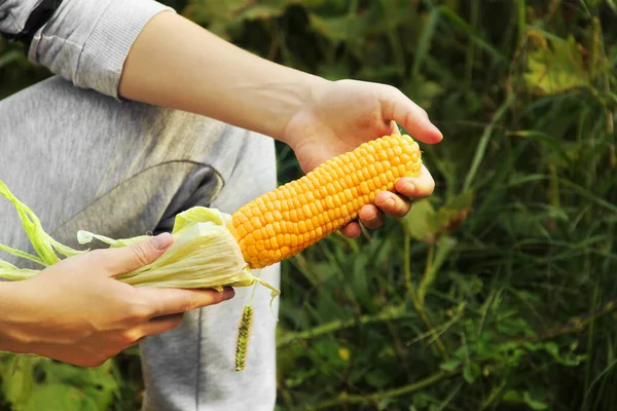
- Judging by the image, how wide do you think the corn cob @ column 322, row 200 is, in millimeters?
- 48 millimeters.
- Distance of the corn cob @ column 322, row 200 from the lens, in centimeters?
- 104.3 centimeters.
